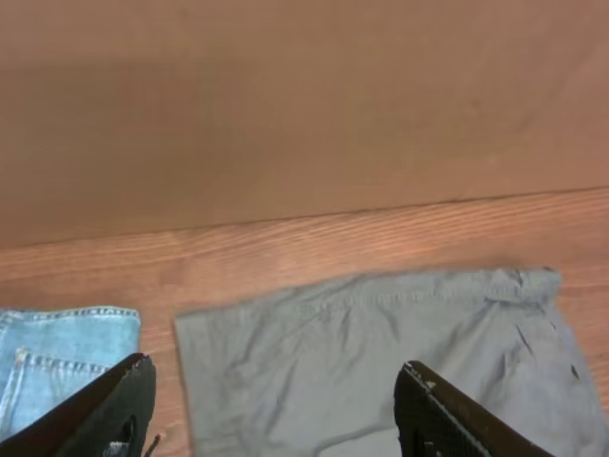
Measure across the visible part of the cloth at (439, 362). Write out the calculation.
True size ≈ 53.1 cm
Endpoints: (183, 364), (584, 362)
Apparent size = √((584 − 183)² + (364 − 362)²) = 401 px
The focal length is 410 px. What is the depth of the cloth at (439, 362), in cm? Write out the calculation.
Distance = focal length × true size / apparent size = 410 × 53.1 / 401 = 54.3 cm
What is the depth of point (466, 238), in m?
0.63
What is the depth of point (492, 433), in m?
0.06
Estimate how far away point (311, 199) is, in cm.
57.1
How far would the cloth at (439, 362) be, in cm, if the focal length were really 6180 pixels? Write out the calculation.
Distance = focal length × true size / apparent size = 6180 × 53.1 / 401 = 818.3 cm
